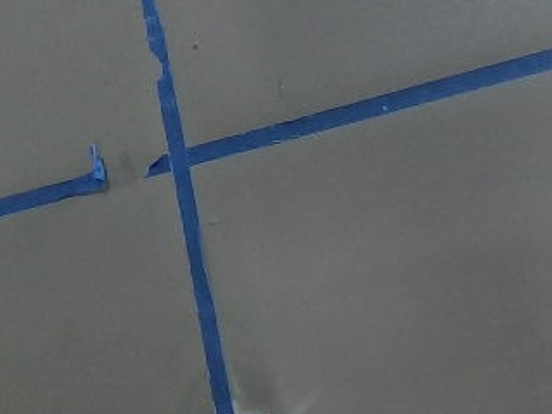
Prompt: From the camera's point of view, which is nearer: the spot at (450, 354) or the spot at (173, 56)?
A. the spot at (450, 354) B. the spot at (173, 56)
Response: A

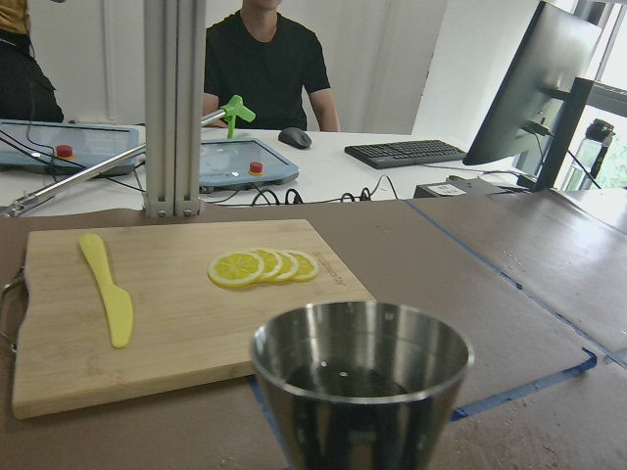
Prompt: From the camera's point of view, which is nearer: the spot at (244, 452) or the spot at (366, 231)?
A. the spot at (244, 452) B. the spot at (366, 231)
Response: A

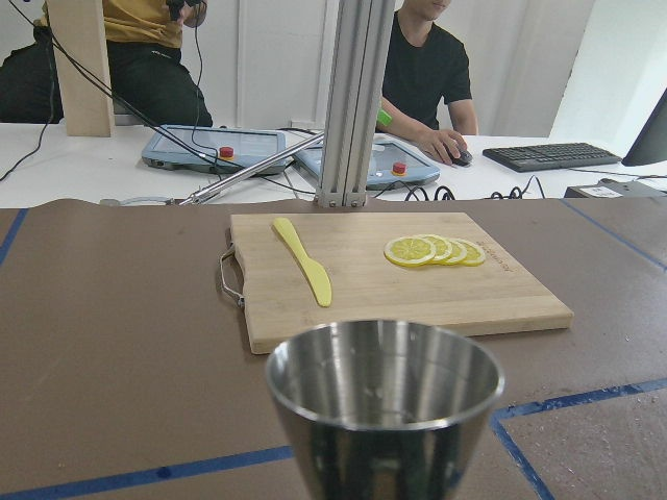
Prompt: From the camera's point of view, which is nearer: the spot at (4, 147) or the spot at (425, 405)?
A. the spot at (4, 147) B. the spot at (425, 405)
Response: B

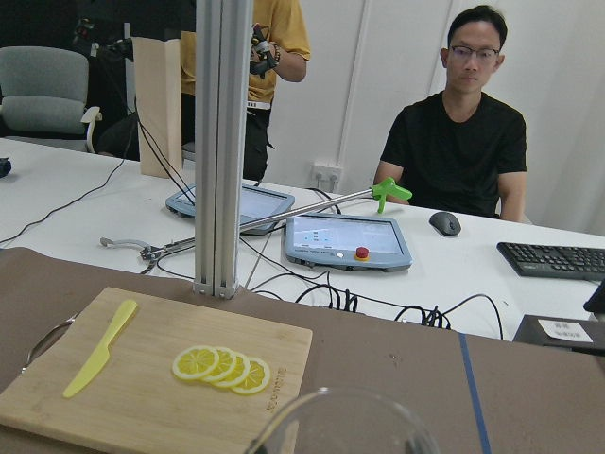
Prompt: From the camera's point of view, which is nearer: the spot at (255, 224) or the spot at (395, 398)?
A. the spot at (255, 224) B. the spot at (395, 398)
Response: B

